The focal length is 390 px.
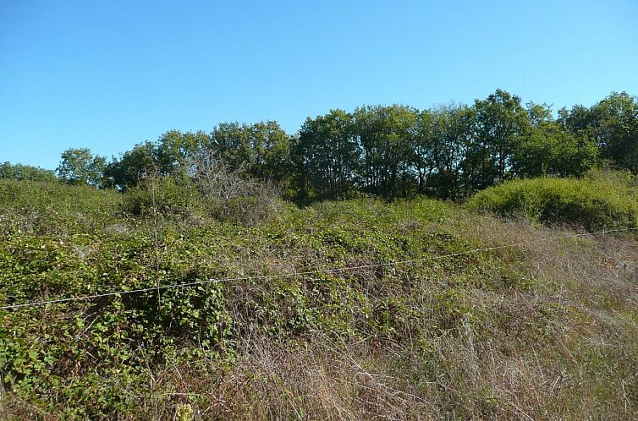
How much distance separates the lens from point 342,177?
32188 millimetres

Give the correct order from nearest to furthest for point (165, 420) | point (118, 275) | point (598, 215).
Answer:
point (165, 420), point (118, 275), point (598, 215)

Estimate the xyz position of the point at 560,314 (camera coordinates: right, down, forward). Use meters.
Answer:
(3.02, 1.30, 4.84)

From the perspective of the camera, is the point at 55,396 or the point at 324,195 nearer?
the point at 55,396

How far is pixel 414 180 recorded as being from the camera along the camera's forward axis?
30531 millimetres

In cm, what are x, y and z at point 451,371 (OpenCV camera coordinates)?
(120, 146, 351)

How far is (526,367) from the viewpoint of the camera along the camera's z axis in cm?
354

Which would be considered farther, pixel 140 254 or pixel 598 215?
pixel 598 215

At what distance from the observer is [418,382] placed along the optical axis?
3484 millimetres

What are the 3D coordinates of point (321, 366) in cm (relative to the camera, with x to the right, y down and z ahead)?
(3, 145, 359)

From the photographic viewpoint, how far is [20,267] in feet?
14.0

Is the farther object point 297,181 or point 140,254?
point 297,181

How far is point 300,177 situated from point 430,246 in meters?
27.0

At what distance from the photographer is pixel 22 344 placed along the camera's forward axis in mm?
3156

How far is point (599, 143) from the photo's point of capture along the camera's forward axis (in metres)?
27.3

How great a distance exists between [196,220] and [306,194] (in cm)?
2342

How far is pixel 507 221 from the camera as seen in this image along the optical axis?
10977mm

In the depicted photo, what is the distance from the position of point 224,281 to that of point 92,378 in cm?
160

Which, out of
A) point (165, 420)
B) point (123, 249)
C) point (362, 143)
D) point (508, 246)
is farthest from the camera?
point (362, 143)

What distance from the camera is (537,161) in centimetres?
2027

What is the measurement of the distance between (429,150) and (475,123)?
12.3 feet

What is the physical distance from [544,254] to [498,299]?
3255mm

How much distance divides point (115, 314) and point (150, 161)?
32932mm
